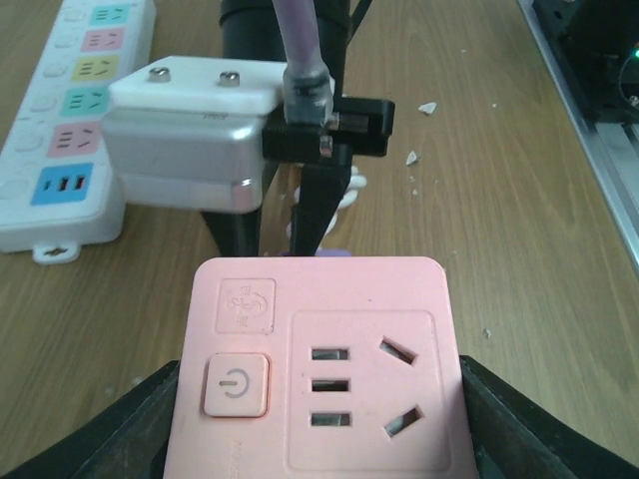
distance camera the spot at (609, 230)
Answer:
about 27.2 cm
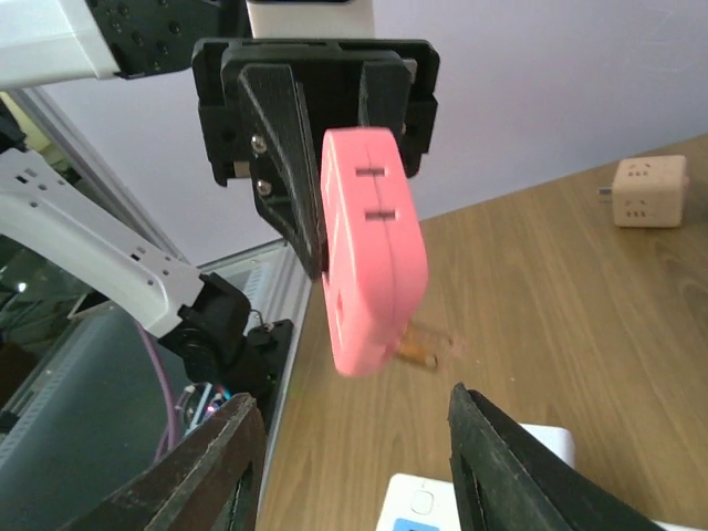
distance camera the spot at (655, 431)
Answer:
about 31.1 cm
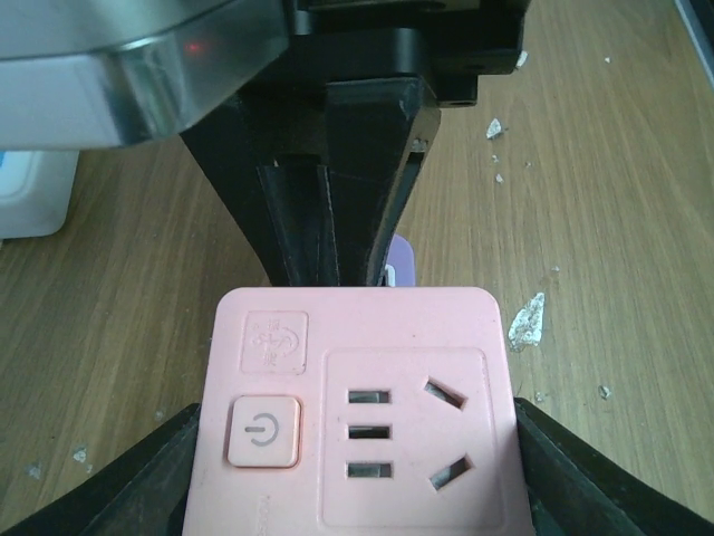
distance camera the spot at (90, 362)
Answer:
about 17.1 cm
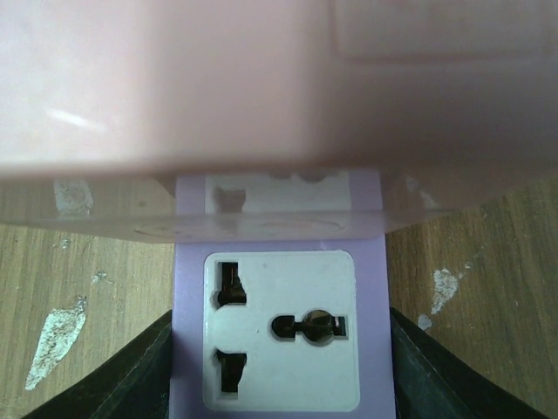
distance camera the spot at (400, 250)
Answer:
about 10.8 cm
